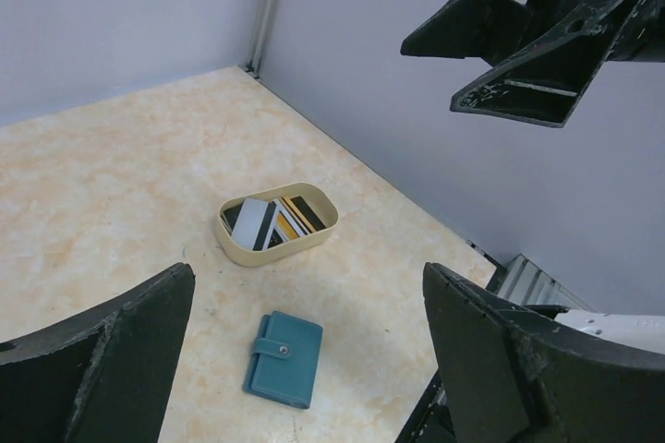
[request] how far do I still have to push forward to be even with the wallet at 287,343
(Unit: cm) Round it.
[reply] 12 centimeters
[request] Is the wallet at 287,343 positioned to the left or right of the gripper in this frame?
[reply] left
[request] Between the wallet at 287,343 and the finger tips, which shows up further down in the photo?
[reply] the wallet at 287,343
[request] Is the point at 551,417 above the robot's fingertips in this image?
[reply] no
